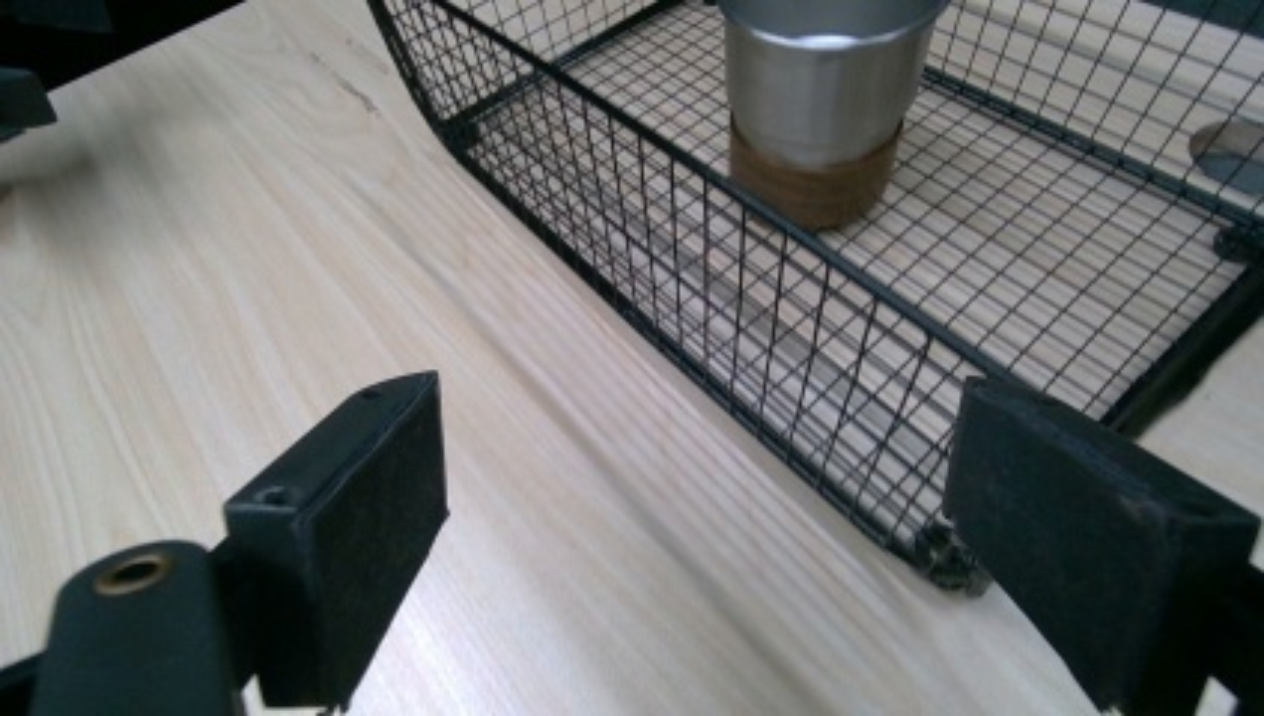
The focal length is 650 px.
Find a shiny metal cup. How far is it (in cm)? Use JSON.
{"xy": [824, 55], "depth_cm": 20.4}
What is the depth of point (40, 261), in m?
0.334
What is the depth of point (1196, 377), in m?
0.224
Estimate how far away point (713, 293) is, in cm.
26.8
